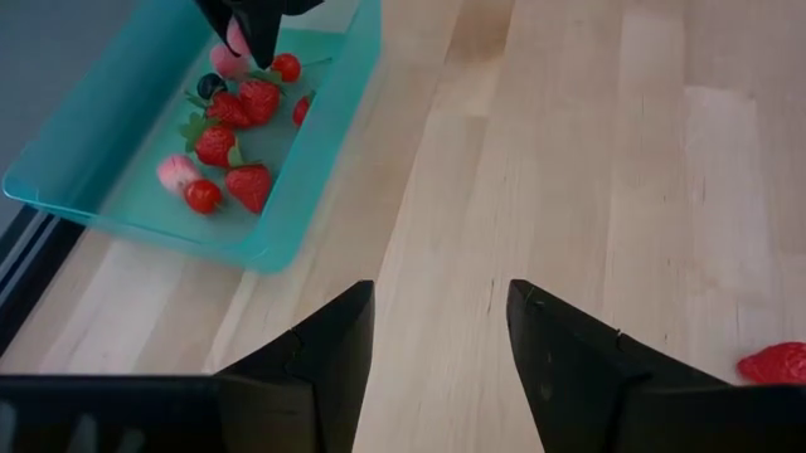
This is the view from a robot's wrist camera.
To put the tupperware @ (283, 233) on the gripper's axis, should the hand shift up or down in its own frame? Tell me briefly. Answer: Move down.
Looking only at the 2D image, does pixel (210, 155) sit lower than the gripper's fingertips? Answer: No.
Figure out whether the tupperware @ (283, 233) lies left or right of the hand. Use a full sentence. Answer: From the hand's current position, the tupperware @ (283, 233) is to the left.
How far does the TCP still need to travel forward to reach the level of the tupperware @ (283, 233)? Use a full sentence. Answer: The remaining forward travel before the fingers are even with the tupperware @ (283, 233) is 146 mm.
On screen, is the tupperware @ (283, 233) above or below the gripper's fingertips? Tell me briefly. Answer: The tupperware @ (283, 233) appears above the gripper's fingertips in the image.
